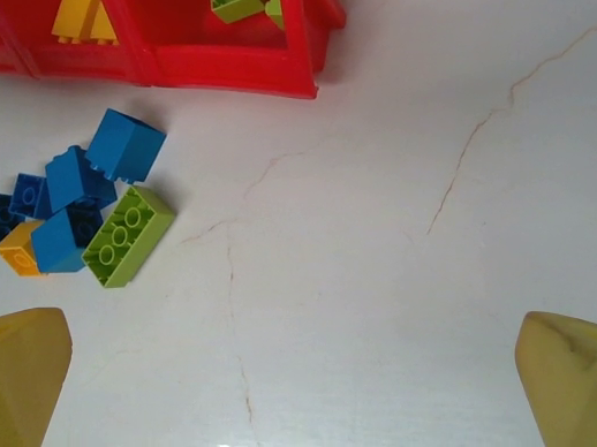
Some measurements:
(1) Given that the yellow lego at (x=16, y=250) won't move, must the green lego at (x=142, y=217) go left or right to reach it?
Solution: left
(2) is the green lego at (x=142, y=217) more than 2 cm across
Solution: yes
